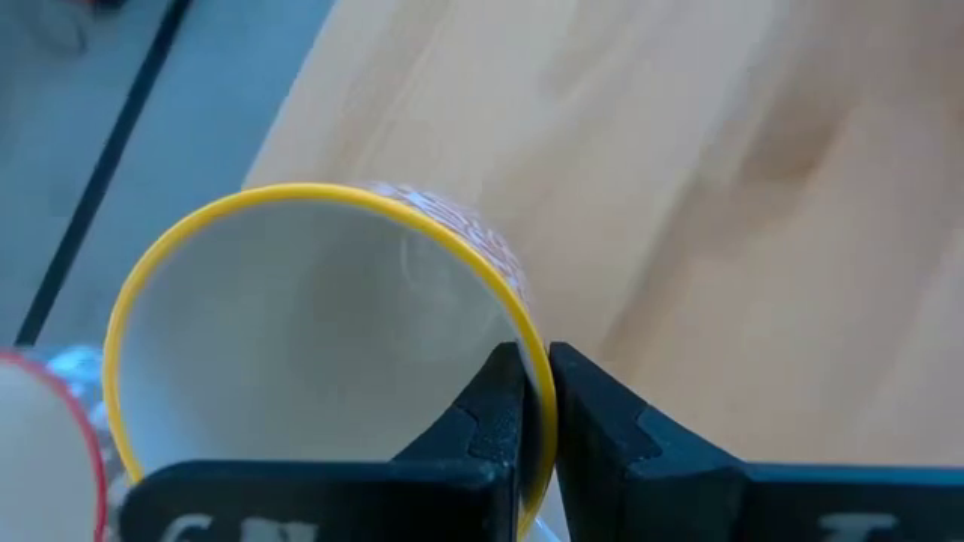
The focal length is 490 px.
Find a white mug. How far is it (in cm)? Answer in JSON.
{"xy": [320, 306], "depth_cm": 13.1}
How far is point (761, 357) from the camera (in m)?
0.335
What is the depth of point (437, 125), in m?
0.235
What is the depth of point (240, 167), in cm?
133.3
